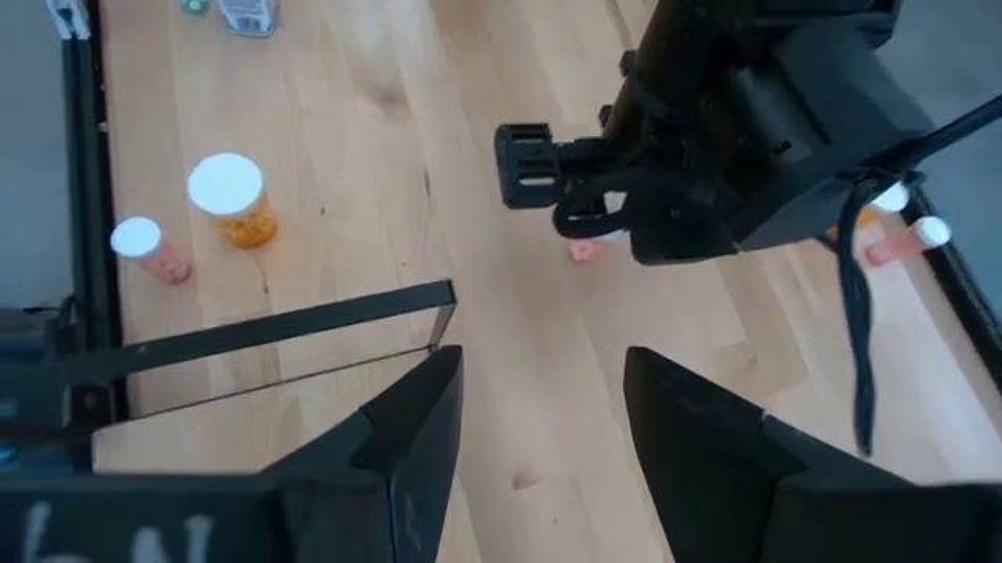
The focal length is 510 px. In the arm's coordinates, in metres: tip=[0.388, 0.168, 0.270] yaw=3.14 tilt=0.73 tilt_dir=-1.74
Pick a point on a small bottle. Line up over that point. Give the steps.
Small bottle: pixel (141, 244)
Spot straight below the gripper: (461, 441)
Gap right in the image ≈ -0.208 m
Gap up in the image ≈ 0.111 m
Image right, in the arm's axes = (cos(yaw), sin(yaw)) = (cos(3.14), sin(3.14)) = (-1.000, 0.002)
Image up, in the arm's axes = (-sin(yaw), cos(yaw)) = (-0.002, -1.000)
Move = gap right × image right + gap up × image up = -0.208 × (-1.000, 0.002) + 0.111 × (-0.002, -1.000) = (0.208, -0.111) m
Target = tip + move = (0.388, 0.168) + (0.208, -0.111) = (0.596, 0.057) m
Distance to move = √(0.208² + (-0.111)²) = 0.236 m
Lined up to begin with (within 0.02 m)? 0.236 ≥ 0.02, so no
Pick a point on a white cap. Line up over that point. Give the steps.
White cap: pixel (227, 179)
Spot straight below the gripper: (461, 441)
Gap right in the image ≈ -0.164 m
Gap up in the image ≈ 0.159 m
Image right, in the arm's axes = (cos(yaw), sin(yaw)) = (cos(3.14), sin(3.14)) = (-1.000, 0.002)
Image up, in the arm's axes = (-sin(yaw), cos(yaw)) = (-0.002, -1.000)
Move = gap right × image right + gap up × image up = -0.164 × (-1.000, 0.002) + 0.159 × (-0.002, -1.000) = (0.164, -0.159) m
Target = tip + move = (0.388, 0.168) + (0.164, -0.159) = (0.552, 0.009) m
Distance to move = √(0.164² + (-0.159)²) = 0.228 m
Lined up to begin with (within 0.02 m)? 0.228 ≥ 0.02, so no
